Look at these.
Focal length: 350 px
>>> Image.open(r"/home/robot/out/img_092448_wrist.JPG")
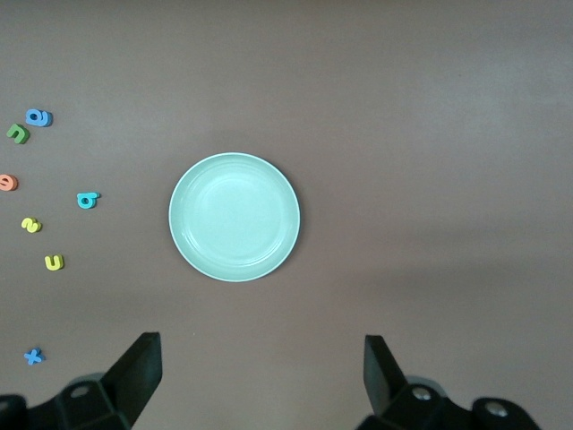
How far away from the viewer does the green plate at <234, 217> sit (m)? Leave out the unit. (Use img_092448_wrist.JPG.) 0.544
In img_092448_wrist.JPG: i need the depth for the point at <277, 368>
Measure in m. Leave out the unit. 0.590
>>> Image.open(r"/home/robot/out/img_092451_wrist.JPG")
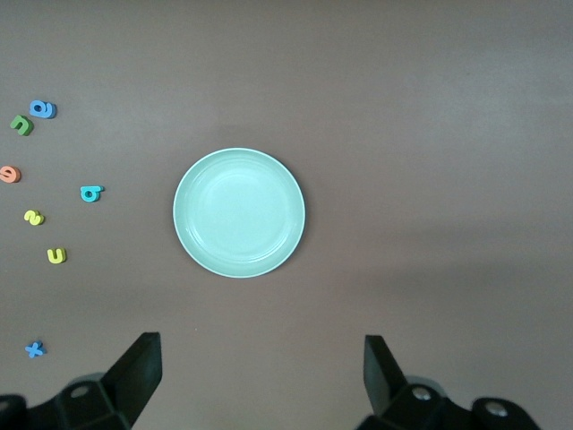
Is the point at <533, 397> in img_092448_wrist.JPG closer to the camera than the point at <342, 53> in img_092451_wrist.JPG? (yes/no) no
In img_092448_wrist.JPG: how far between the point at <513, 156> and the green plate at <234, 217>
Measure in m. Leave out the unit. 0.442
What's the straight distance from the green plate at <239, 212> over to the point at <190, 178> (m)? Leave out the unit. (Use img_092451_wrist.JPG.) 0.090
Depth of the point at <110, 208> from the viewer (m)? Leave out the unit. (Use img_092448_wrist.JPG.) 0.552
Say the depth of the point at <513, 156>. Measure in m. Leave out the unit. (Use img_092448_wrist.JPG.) 0.528
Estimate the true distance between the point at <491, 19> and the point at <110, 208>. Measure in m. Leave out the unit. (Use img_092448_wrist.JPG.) 0.644
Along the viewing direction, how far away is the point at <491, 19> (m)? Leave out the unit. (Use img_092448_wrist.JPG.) 0.499
